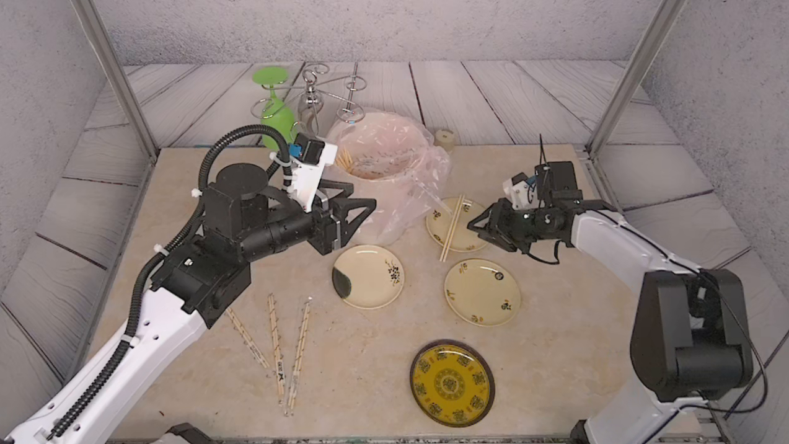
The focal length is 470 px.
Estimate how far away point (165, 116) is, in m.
1.194
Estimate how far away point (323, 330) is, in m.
0.919
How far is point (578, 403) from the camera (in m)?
0.831
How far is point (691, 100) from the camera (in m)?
0.929
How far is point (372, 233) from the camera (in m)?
0.856
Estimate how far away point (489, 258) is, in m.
0.999
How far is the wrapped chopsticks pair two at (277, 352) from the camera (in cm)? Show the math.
Physical size ≈ 21.2 cm
Edge pixels: (271, 295), (283, 409)
Size in pixels = sqrt((283 - 271)^2 + (409 - 295)^2) = 115 px
Distance = focal length * physical size / size in pixels = 470 * 21.2 / 115 = 86.6 cm
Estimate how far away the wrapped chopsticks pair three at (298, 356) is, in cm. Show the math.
Physical size ≈ 22.3 cm
Edge pixels: (287, 416), (310, 297)
Size in pixels = sqrt((310 - 287)^2 + (416 - 297)^2) = 121 px
Distance = focal length * physical size / size in pixels = 470 * 22.3 / 121 = 86.6 cm
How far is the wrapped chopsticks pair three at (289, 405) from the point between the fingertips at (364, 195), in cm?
42.9
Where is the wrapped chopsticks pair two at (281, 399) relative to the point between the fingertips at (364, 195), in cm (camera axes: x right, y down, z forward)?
-14.1, 36.6, 17.2
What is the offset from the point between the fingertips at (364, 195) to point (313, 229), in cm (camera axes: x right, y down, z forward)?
-6.8, 4.2, -6.5
